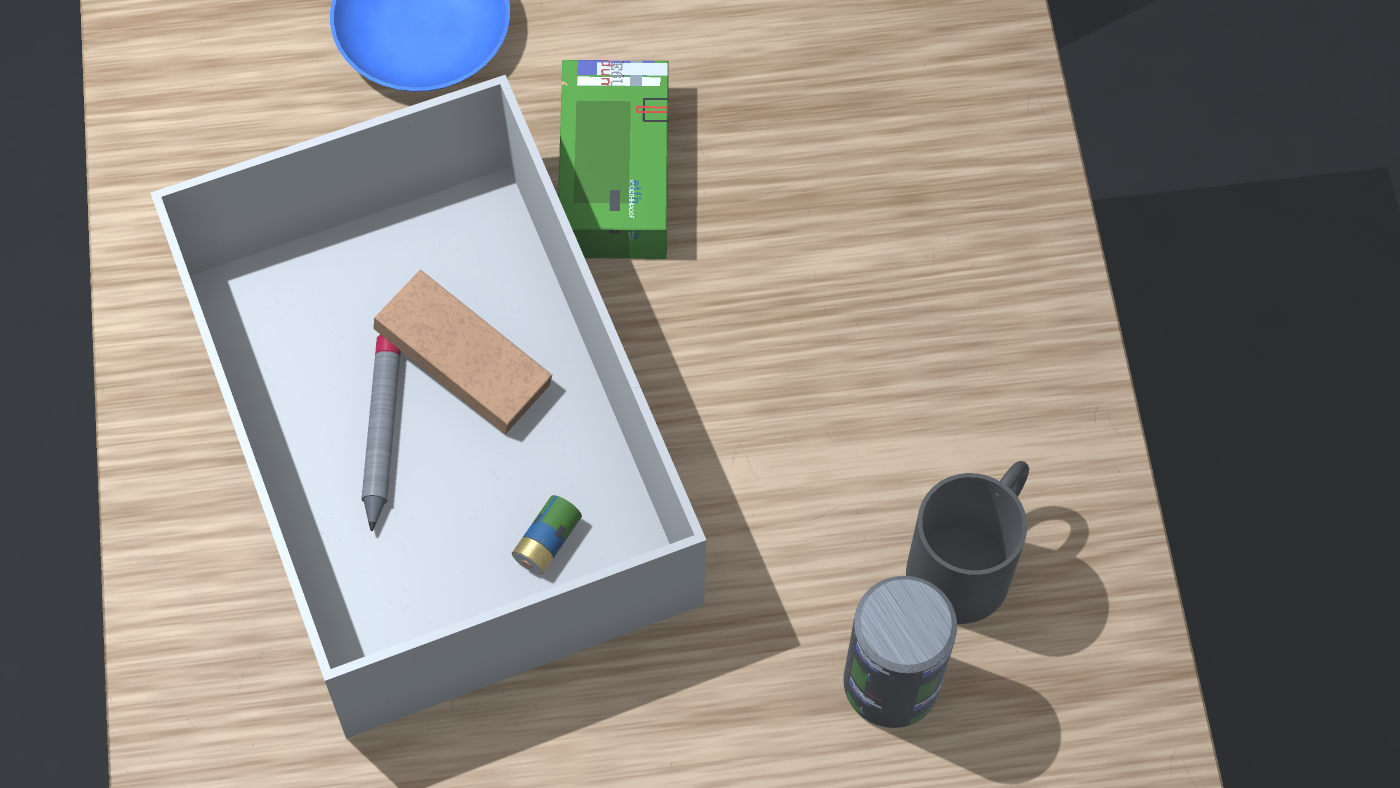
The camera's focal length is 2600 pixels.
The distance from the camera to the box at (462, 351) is 183 centimeters.
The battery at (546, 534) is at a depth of 178 centimeters.
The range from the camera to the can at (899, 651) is 165 centimeters.
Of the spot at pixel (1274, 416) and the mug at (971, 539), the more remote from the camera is the spot at pixel (1274, 416).
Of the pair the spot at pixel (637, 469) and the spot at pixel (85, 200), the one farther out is the spot at pixel (85, 200).
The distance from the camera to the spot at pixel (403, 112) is 182 centimeters.
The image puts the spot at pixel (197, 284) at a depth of 189 centimeters.
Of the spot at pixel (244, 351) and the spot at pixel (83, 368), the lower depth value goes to the spot at pixel (244, 351).
